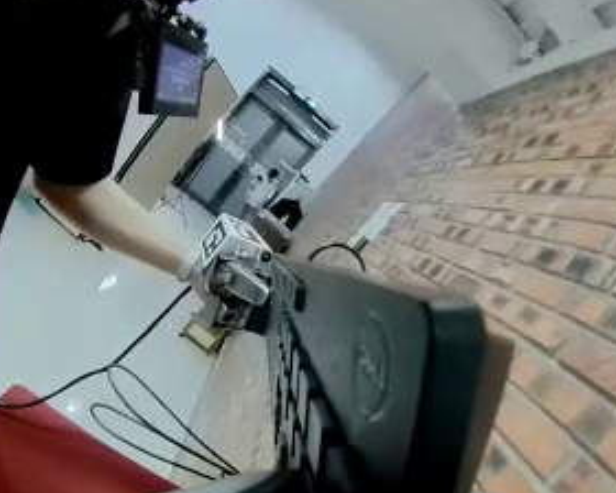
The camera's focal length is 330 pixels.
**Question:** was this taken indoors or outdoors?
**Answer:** indoors

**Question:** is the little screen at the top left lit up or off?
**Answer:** lit up

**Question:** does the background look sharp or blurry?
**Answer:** blurry

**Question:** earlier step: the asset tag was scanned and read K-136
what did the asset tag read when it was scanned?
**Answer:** K-136

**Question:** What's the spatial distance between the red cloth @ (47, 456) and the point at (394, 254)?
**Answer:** About 4 ft

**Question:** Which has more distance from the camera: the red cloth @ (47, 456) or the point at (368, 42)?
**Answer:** The point at (368, 42)

